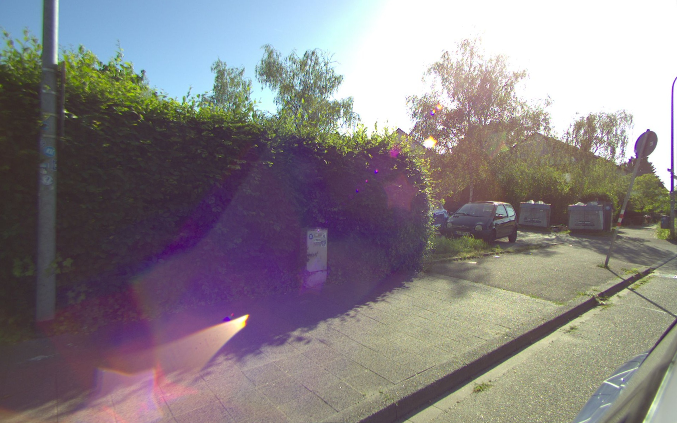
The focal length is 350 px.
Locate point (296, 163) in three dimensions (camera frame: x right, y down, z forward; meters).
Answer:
(-0.57, -0.65, 5.35)

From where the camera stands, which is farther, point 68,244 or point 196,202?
point 196,202

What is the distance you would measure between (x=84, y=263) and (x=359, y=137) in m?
4.73

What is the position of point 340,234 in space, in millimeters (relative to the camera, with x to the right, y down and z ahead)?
(116, 454, 6009)

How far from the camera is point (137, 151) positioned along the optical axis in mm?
4038

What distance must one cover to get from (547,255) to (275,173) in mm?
8094

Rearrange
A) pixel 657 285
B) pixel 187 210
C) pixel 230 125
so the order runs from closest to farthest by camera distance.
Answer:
pixel 187 210 → pixel 230 125 → pixel 657 285

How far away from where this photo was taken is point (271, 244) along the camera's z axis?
5.26m

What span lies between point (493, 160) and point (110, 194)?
85.6 ft

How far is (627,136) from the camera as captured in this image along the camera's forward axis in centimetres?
2060

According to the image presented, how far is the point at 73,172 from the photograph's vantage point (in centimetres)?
365

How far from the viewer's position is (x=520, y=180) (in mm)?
23944

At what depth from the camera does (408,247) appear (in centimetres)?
691

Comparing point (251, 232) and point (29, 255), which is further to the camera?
point (251, 232)

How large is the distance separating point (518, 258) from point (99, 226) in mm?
8783

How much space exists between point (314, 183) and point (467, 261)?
14.4ft

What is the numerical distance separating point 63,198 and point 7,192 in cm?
57

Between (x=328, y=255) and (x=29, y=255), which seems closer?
(x=29, y=255)

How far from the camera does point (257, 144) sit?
5.04 metres

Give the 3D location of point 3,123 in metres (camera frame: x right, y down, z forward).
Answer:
(-3.11, -0.76, 3.29)

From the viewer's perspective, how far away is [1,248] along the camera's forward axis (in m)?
3.31

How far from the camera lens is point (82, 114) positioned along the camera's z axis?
3.74m

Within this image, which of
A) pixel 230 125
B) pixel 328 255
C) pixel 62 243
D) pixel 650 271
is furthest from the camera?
pixel 650 271
